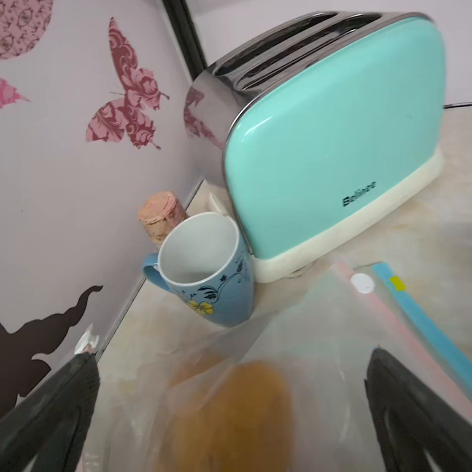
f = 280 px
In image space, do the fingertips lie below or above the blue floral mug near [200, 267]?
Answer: below
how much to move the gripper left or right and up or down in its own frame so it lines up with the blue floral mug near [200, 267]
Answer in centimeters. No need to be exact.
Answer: left: 3cm / down: 9cm
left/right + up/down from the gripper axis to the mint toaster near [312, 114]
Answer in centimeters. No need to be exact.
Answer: right: 7cm / up: 5cm
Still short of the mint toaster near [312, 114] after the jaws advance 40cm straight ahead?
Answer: nope
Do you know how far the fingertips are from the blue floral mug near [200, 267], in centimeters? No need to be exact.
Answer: 20cm
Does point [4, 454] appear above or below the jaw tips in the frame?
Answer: below
